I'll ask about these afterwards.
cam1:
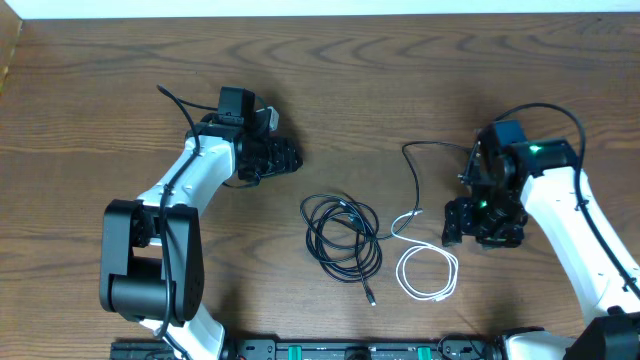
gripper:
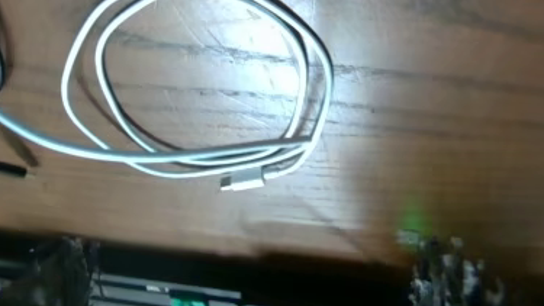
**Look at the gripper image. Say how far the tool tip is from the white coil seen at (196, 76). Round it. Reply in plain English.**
It measures 5 in.

